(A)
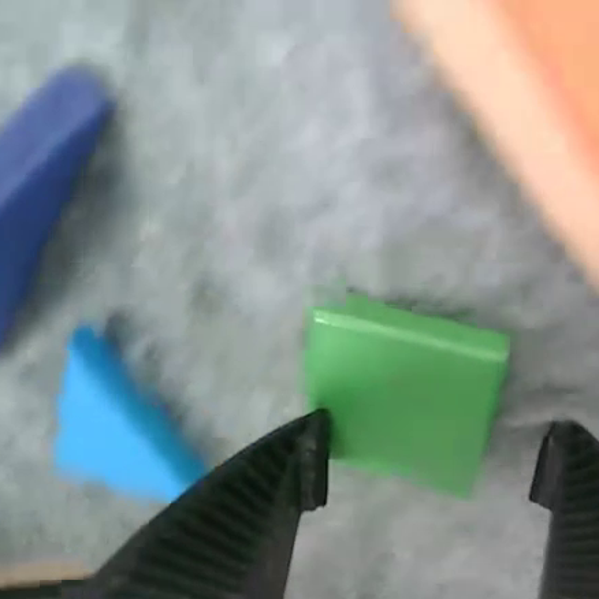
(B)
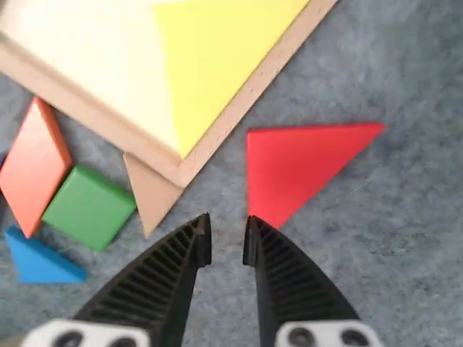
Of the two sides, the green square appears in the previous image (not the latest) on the right.
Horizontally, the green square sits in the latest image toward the left.
